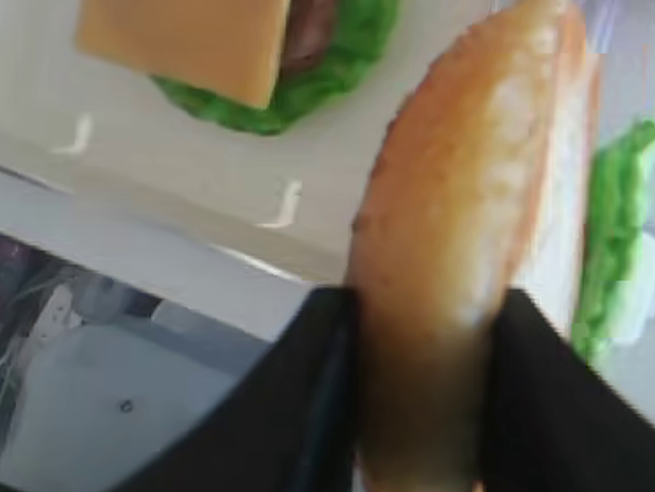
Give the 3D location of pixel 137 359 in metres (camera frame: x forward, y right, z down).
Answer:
(0.678, -0.140, 0.083)

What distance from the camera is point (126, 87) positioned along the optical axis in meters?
0.401

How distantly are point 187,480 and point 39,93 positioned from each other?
1.234 feet

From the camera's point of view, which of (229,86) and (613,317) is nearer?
(613,317)

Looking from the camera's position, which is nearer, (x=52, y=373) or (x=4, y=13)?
(x=4, y=13)

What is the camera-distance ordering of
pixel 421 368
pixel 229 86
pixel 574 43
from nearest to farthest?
pixel 421 368 < pixel 574 43 < pixel 229 86

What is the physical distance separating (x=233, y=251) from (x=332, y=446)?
279mm

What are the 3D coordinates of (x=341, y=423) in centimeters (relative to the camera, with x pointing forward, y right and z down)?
(10.4, 0.2, 2.1)

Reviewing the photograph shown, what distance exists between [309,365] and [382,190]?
2.9cm

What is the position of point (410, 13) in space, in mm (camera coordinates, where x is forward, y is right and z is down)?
(350, 34, -96)

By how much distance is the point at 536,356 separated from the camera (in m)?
0.096

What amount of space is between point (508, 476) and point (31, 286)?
1.177 m

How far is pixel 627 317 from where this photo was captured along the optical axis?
25.8cm

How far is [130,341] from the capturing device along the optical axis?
2.227 feet

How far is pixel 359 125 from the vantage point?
363 mm

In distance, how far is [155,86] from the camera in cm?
39.5

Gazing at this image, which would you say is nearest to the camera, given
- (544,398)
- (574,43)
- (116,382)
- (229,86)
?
(544,398)

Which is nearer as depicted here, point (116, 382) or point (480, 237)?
point (480, 237)

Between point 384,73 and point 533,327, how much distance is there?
0.265 metres

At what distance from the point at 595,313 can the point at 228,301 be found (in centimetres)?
18.8

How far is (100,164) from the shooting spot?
41.1 centimetres

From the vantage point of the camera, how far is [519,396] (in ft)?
0.298

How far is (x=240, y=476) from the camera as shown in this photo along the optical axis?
3.01 inches
